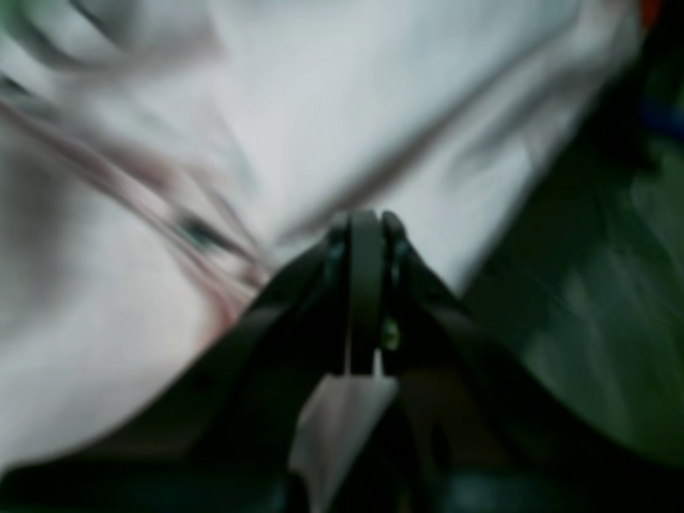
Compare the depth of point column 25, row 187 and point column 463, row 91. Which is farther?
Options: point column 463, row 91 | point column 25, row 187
point column 463, row 91
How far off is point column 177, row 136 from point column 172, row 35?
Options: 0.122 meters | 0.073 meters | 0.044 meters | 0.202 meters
0.044 meters
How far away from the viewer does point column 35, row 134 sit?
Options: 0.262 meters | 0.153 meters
0.153 meters
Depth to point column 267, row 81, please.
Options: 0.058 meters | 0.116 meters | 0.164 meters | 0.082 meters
0.164 meters
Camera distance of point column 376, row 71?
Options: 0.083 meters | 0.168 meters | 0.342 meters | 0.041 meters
0.168 meters
